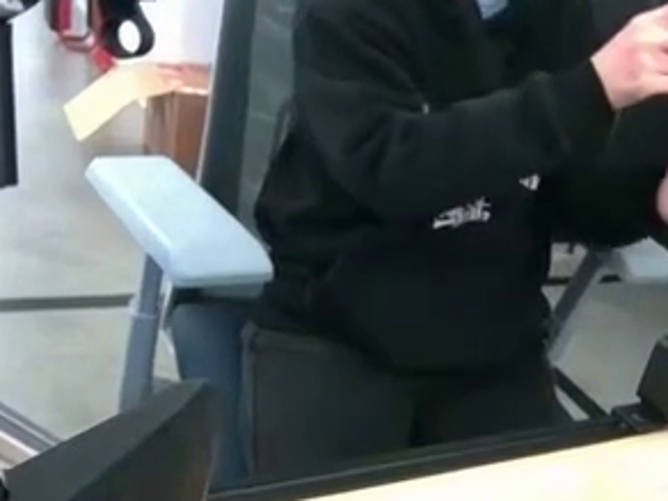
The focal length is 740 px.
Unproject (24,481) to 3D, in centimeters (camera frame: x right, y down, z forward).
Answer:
(-3.0, 2.3, 7.5)

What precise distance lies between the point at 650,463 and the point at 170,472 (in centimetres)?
40.1

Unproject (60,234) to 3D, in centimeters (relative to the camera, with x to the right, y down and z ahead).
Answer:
(-89.2, -4.7, 258.5)

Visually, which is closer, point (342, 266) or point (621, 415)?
point (621, 415)

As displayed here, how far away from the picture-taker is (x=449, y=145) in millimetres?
572

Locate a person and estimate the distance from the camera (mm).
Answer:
[428, 161], 579 mm

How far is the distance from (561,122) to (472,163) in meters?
0.073

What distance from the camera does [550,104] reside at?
544 millimetres

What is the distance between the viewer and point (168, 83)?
284.0cm

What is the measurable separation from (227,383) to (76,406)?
1227 millimetres

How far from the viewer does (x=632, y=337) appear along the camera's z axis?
256.1cm

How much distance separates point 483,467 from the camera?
407 mm

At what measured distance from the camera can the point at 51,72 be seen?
3.722 meters

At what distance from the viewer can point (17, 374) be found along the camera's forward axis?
73.90 inches

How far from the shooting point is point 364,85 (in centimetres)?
61.0

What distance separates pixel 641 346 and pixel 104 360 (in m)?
1.743
